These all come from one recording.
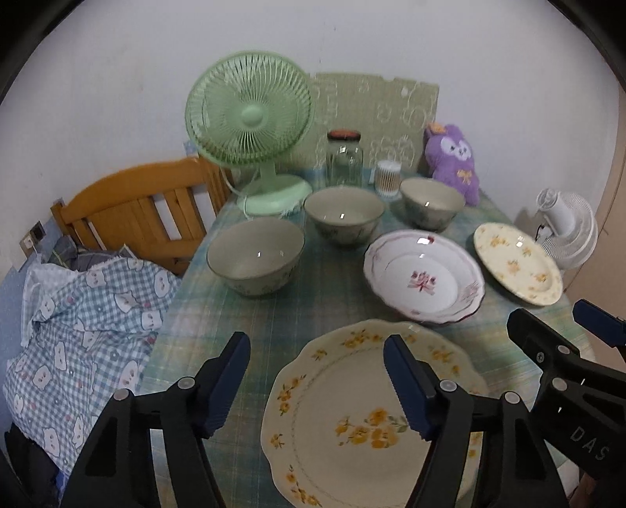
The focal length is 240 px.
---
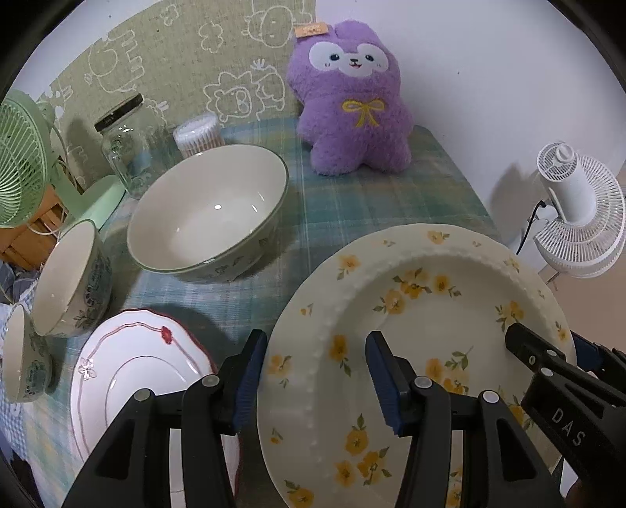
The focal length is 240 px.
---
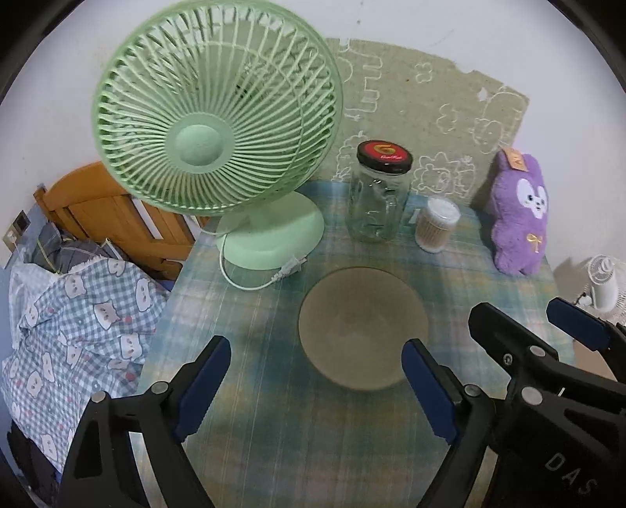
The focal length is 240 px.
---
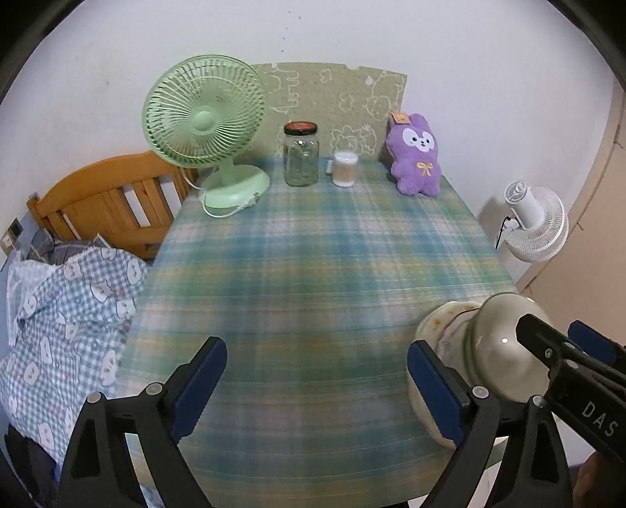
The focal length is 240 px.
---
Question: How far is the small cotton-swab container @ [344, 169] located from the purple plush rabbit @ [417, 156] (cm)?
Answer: 17.8 centimetres.

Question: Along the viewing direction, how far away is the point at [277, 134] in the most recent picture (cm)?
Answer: 54.3 centimetres.

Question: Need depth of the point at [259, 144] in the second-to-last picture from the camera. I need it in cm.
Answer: 15.0 centimetres.

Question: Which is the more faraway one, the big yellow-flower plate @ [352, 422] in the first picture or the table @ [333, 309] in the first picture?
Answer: The table.

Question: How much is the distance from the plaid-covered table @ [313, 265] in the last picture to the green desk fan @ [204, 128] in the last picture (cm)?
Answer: 28.8 centimetres.

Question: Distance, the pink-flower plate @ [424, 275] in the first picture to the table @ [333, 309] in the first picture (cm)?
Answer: 14.6 centimetres.

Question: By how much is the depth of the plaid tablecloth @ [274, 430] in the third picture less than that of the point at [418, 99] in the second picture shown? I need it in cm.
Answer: 7.9 centimetres.

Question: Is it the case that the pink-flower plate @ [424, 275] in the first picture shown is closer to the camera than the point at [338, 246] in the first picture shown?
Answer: Yes.

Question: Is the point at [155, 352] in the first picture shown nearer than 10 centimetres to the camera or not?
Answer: No.

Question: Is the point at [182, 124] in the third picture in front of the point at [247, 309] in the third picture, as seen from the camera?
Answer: Yes.

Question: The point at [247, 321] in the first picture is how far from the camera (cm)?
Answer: 29.4 centimetres.

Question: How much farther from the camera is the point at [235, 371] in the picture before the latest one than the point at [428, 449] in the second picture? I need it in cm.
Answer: 20.4 centimetres.

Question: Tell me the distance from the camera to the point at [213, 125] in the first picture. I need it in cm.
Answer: 30.2 centimetres.

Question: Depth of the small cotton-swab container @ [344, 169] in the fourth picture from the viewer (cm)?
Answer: 49.7 centimetres.

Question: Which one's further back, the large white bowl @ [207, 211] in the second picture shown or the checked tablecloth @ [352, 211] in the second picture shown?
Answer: The checked tablecloth.

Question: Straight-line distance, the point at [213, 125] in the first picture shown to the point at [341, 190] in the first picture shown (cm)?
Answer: 24.4 centimetres.

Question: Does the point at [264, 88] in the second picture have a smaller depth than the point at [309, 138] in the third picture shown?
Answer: No.

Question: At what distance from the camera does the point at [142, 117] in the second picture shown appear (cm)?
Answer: 18.6 centimetres.

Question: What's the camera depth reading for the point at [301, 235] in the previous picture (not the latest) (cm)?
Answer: 34.6 centimetres.

